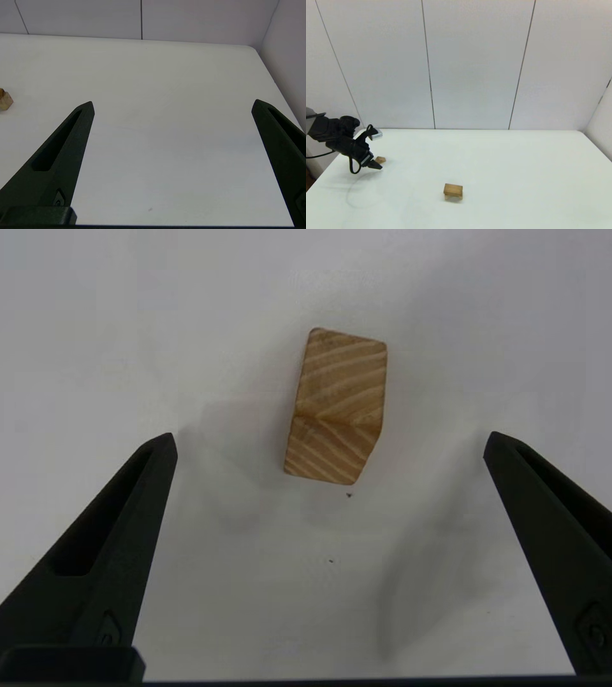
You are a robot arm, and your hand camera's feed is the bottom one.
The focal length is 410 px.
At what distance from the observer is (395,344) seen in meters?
0.13

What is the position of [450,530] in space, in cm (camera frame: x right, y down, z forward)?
(5.1, 2.6, 14.5)

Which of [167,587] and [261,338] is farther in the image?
[167,587]

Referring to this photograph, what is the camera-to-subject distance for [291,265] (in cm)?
12.6

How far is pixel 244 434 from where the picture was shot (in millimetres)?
138

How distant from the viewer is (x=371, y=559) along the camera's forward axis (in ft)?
0.48

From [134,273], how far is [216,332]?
3.0cm

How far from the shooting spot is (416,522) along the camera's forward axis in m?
0.14

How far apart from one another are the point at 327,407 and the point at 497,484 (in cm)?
5.4

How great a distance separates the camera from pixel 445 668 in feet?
0.52

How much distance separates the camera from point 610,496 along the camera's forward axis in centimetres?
14.1

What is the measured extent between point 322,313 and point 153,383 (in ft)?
0.19

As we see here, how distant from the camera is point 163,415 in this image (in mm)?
137

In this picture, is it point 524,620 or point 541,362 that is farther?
point 524,620

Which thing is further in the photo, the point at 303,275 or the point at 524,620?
the point at 524,620

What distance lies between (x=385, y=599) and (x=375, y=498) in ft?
0.13

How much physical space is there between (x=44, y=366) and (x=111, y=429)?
2.9 centimetres

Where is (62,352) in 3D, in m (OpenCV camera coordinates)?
(-0.079, -0.034, 0.133)

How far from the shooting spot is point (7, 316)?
0.428 ft

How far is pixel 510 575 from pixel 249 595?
0.316ft

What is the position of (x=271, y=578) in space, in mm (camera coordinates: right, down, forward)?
(-13, 45, 150)
